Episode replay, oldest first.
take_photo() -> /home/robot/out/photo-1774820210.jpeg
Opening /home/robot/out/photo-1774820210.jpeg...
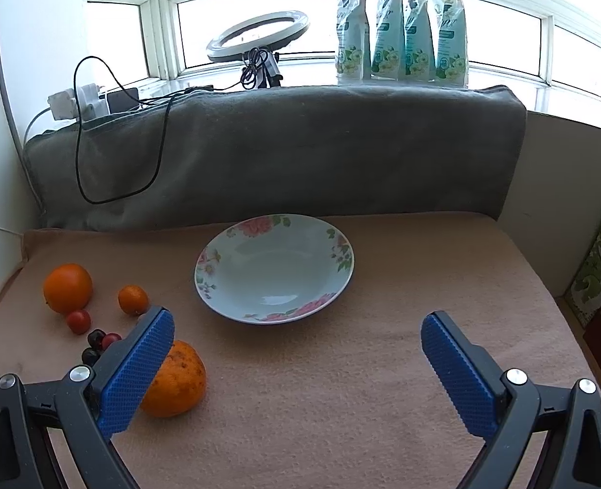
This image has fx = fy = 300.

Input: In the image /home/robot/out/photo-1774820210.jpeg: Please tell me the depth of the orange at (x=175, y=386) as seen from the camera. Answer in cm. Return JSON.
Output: {"estimate_cm": 20.0}
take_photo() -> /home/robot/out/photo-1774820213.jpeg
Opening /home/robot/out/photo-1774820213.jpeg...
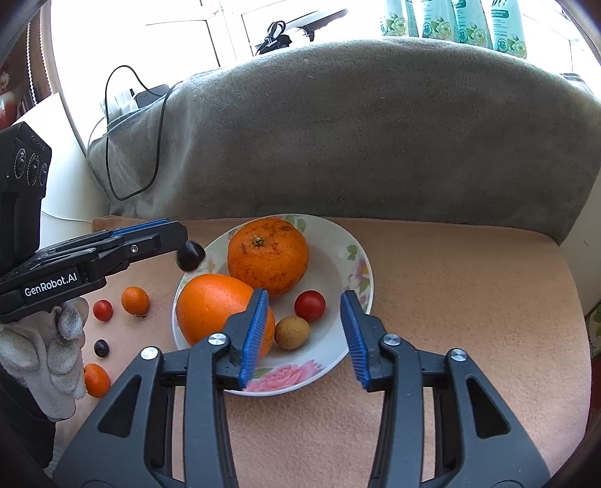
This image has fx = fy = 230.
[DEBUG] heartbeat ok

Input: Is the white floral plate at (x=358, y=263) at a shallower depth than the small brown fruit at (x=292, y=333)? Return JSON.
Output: {"estimate": false}
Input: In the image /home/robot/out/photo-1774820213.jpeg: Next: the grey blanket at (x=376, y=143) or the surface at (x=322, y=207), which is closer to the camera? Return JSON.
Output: {"estimate": "grey blanket at (x=376, y=143)"}
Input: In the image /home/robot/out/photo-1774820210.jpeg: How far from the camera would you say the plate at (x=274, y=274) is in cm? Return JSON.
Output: {"estimate_cm": 35.2}
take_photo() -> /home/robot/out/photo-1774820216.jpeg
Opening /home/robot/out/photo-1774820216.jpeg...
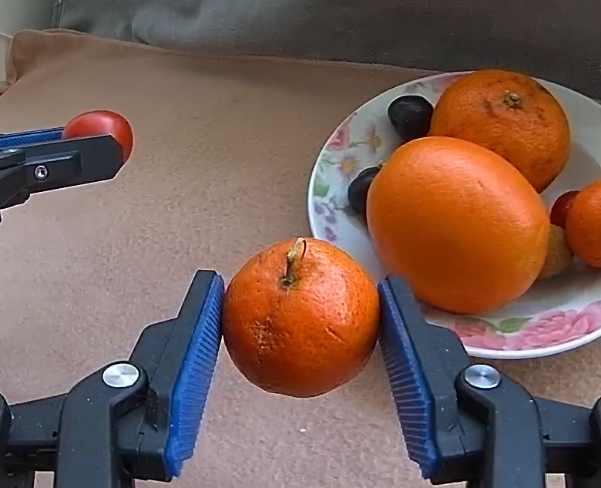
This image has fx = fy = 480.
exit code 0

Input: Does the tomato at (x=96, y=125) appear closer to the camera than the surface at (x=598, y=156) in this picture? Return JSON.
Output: {"estimate": true}
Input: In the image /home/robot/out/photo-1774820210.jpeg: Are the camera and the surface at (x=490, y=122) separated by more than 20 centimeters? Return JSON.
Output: {"estimate": true}
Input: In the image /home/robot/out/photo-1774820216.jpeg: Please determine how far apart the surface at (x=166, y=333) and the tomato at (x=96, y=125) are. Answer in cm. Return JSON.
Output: {"estimate_cm": 13.0}
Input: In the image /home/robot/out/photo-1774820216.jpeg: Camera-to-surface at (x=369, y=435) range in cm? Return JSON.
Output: {"estimate_cm": 17.7}
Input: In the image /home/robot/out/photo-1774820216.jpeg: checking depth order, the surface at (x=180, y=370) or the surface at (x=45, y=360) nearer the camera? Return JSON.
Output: {"estimate": "surface at (x=180, y=370)"}
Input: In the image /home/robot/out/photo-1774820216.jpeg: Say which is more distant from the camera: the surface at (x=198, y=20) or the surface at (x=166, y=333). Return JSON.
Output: {"estimate": "surface at (x=198, y=20)"}
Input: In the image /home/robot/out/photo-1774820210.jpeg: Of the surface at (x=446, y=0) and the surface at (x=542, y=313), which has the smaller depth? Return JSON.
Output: {"estimate": "surface at (x=542, y=313)"}
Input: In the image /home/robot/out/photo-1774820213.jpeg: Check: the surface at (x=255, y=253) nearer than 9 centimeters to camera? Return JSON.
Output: {"estimate": false}
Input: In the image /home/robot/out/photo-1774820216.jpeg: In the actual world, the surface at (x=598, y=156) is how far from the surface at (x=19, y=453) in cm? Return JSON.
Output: {"estimate_cm": 26.8}
